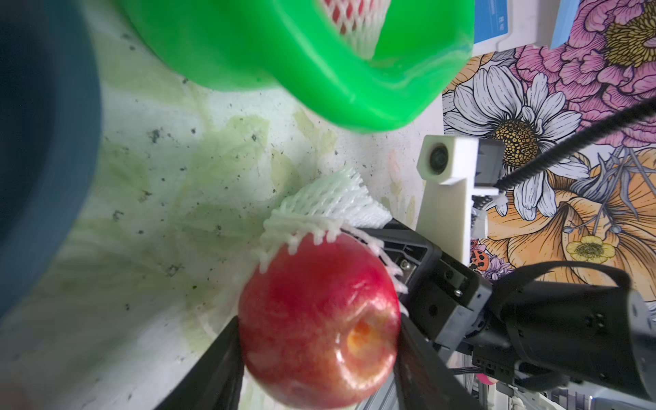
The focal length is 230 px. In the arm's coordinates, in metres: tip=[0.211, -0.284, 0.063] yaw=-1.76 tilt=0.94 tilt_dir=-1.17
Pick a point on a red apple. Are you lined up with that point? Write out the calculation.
Red apple: pixel (319, 315)
Where the gripper would land, going straight down: (321, 328)
Offset right in the picture ≈ -0.017 m
Offset up in the picture ≈ 0.016 m
Picture right, in the arm's axes = (cos(yaw), sin(yaw)) = (cos(-1.76), sin(-1.76)) = (-0.188, -0.982)
Picture up, in the arm's axes = (-sin(yaw), cos(yaw)) = (0.982, -0.188)
Move = offset right × picture right + offset up × picture up = -0.017 × (-0.188, -0.982) + 0.016 × (0.982, -0.188) = (0.019, 0.014) m
Goal = tip + move = (0.211, -0.284) + (0.019, 0.014) = (0.230, -0.270) m
Distance to move = √(0.019² + 0.014²) = 0.024 m
Lined up (within 0.02 m)? 0.024 ≥ 0.02, so no
